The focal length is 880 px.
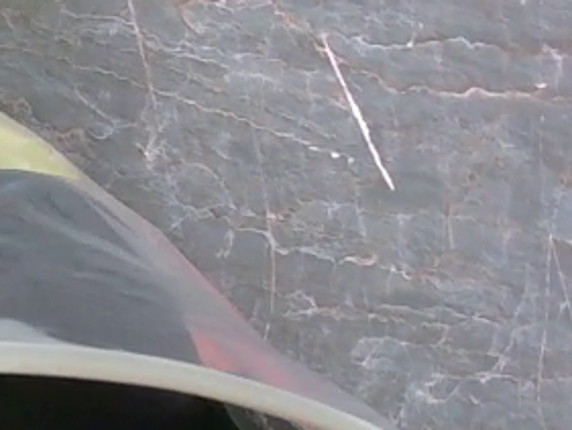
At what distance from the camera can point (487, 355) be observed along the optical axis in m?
0.384

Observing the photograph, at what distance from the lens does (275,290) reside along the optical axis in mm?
350

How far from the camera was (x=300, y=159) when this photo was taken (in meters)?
0.364

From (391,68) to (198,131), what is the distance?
90 millimetres

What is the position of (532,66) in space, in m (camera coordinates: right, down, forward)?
(0.100, -0.062, 0.418)

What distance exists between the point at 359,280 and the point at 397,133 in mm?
64

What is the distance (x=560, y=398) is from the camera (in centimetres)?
39.4

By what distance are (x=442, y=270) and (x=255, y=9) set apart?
13.0 centimetres

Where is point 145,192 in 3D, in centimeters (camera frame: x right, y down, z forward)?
(-5.4, -0.9, 33.5)

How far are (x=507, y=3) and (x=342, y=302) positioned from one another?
6.03 inches

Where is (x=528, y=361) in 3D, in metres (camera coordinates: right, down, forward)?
(0.096, 0.061, 0.391)

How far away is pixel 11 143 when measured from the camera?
0.312 metres

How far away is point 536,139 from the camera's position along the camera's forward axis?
41.2 centimetres

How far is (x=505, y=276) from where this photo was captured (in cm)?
39.4

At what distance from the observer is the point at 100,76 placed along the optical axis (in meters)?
0.336

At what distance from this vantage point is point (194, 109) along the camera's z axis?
13.75 inches
